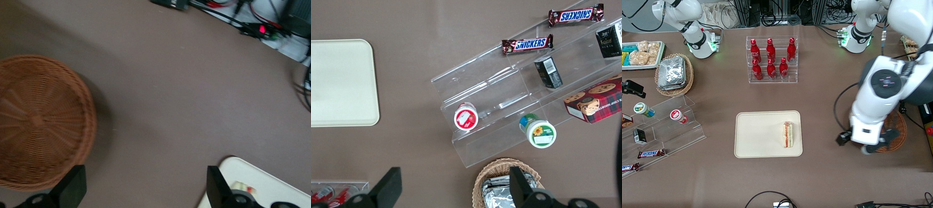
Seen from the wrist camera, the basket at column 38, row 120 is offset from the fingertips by 276 millimetres left.
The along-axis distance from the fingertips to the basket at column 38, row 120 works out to 309 millimetres.
